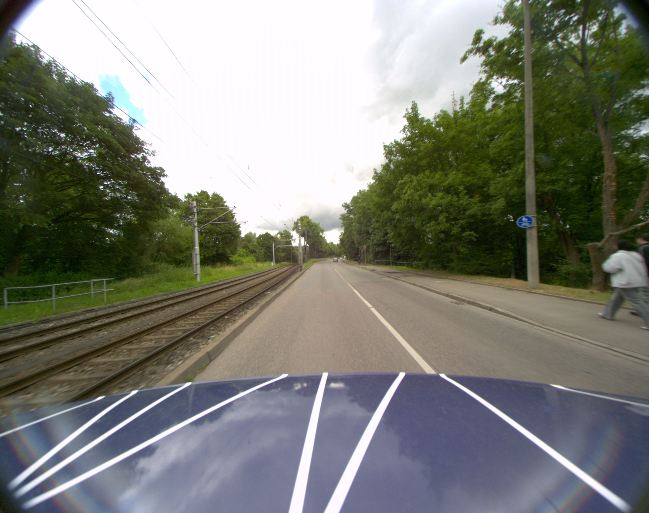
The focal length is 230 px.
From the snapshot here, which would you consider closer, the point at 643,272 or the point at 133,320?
the point at 643,272

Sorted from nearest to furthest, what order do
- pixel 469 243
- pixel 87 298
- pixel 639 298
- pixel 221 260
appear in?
1. pixel 639 298
2. pixel 87 298
3. pixel 469 243
4. pixel 221 260

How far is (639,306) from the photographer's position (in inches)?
163

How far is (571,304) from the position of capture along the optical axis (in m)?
6.69

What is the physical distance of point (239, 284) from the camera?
745 inches

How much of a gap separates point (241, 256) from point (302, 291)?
169 feet

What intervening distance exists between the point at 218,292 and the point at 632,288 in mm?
16217

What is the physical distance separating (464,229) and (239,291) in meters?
13.9

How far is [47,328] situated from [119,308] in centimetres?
289

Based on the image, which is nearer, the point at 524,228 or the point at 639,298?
the point at 639,298

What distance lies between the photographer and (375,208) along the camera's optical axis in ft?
58.1

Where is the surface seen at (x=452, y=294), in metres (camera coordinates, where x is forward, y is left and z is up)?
(9.37, -5.21, -1.47)

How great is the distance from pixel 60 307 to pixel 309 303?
9.84 meters

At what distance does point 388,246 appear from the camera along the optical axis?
113 feet

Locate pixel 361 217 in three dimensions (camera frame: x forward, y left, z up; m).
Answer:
(43.91, -6.82, 8.03)

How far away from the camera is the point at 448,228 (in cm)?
1236

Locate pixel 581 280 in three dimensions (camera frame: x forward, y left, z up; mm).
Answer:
(9622, -10803, -895)

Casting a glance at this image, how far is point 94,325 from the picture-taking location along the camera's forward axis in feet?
25.8

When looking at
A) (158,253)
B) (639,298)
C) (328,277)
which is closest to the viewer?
(639,298)

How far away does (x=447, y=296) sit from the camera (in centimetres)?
911

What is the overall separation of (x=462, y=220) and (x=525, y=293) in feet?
21.2

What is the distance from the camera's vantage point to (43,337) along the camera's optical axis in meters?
6.42

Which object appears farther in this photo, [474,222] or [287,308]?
[474,222]
